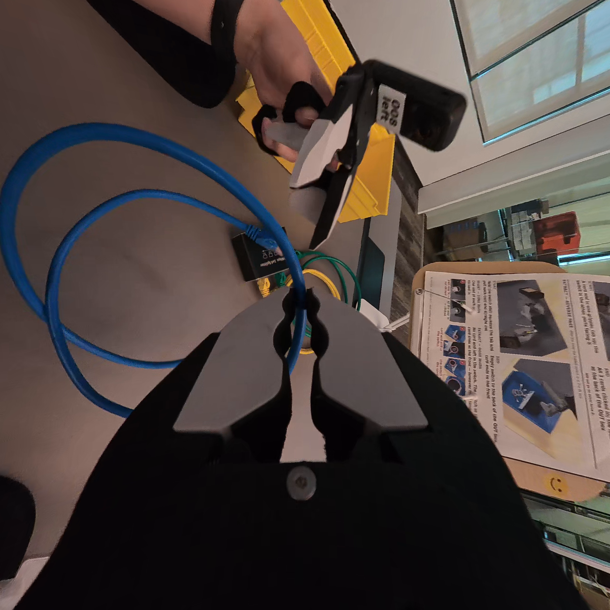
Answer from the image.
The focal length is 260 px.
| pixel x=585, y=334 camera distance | 0.4 metres |
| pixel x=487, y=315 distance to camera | 0.4 metres |
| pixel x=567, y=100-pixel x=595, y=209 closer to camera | Pixel x=567, y=100 |
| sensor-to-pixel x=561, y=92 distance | 2.3 metres |
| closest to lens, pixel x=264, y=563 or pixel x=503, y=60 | Pixel x=264, y=563 |
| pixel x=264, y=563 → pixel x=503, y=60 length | 3.4 metres |
